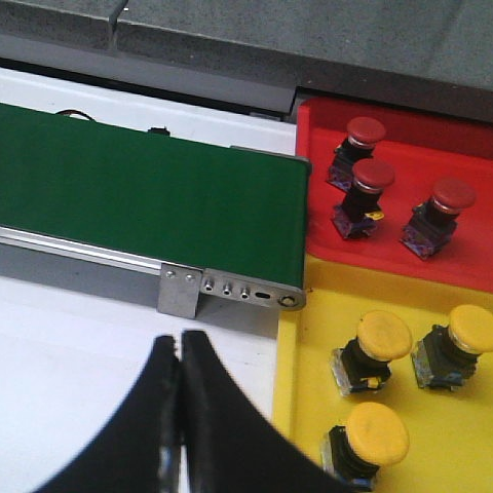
what's the side-to-side gap from the fingers to the red button at (376, 174) Answer: About 177 mm right, I think.
Can you tell me the distance from the gripper's fingers to the yellow tray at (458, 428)? Answer: Looks like 368 mm.
Distance from the end of the fingers to the yellow button at (378, 437), please. Answer: approx 242 mm
